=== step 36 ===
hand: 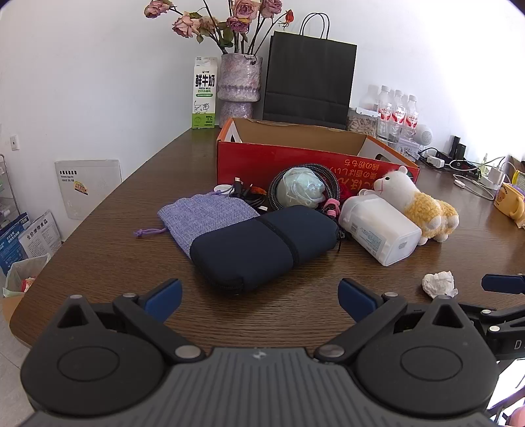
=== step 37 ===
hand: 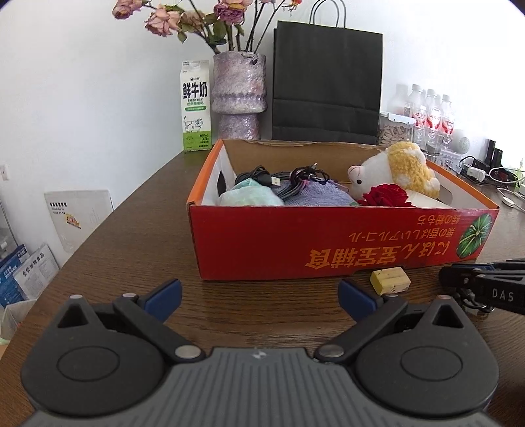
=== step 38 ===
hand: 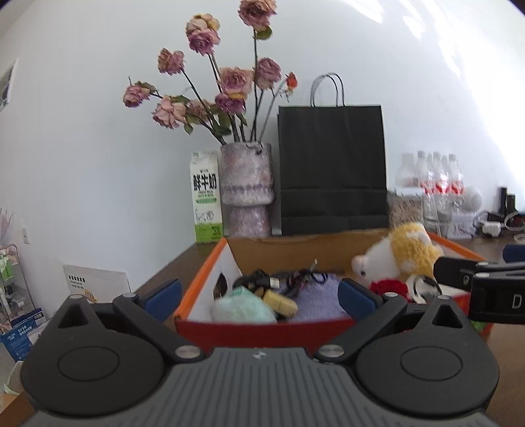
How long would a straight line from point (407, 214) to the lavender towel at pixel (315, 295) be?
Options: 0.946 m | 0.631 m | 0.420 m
0.420 m
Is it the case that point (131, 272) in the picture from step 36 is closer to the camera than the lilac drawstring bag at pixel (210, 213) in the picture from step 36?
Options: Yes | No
Yes
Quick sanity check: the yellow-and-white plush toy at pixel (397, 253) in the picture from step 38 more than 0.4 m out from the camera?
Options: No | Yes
No
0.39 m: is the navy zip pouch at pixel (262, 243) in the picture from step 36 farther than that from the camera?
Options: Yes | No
No
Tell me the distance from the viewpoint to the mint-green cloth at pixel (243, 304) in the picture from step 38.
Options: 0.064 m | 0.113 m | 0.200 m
0.200 m
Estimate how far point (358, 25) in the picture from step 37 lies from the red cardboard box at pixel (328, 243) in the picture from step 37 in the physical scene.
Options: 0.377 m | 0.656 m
0.656 m
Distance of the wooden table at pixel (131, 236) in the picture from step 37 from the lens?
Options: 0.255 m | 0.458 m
0.255 m
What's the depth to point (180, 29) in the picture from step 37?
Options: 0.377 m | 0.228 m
0.377 m
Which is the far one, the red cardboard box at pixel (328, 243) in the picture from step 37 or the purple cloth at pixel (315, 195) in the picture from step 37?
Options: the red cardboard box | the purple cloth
the purple cloth
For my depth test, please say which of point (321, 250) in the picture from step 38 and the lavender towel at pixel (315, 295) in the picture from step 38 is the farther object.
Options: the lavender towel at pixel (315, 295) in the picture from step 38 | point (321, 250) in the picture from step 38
point (321, 250) in the picture from step 38
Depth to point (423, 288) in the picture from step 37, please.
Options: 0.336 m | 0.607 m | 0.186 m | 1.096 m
0.186 m
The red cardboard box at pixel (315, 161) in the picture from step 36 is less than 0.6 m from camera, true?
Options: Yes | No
Yes
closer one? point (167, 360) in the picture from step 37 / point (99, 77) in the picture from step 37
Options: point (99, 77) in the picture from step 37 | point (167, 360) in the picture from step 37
point (167, 360) in the picture from step 37
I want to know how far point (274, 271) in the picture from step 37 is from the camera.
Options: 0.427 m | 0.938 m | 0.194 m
0.194 m
